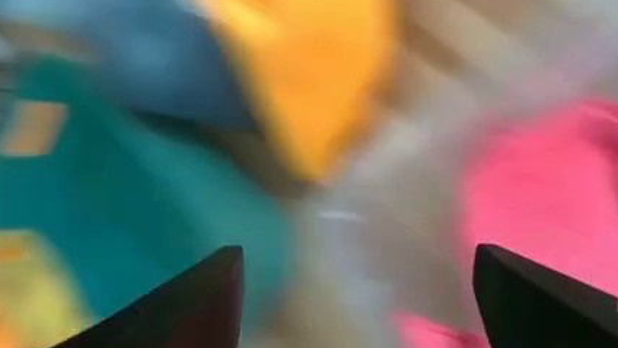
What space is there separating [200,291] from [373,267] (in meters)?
0.292

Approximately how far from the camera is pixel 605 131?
20.7cm

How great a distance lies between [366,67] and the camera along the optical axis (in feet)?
1.023

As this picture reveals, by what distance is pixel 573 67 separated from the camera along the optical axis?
29.3 cm

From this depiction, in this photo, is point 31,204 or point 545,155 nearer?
point 545,155

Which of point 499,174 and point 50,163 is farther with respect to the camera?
point 50,163

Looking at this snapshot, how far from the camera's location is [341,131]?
334 millimetres

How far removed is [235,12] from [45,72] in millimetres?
188

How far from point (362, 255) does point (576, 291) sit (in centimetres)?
28.9

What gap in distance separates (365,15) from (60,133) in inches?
11.95

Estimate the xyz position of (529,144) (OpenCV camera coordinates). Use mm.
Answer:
(96, -13, 204)

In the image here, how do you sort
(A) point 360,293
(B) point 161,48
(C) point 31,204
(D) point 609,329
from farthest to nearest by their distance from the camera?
(C) point 31,204
(A) point 360,293
(B) point 161,48
(D) point 609,329

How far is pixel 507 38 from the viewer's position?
31.5 centimetres

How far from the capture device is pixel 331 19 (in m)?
0.293

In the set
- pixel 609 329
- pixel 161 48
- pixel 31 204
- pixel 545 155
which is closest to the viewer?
pixel 609 329

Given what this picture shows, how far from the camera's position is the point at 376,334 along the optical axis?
0.355 metres

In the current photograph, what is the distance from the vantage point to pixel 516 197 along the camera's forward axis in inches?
8.38

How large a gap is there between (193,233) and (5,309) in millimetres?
206

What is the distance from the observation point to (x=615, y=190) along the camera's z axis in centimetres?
20.4

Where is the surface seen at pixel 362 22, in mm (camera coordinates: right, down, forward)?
(34, -95, 298)

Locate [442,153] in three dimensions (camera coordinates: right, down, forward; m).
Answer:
(0.095, -0.014, 0.335)

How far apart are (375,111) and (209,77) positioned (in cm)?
12.6

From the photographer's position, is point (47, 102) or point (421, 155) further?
point (47, 102)
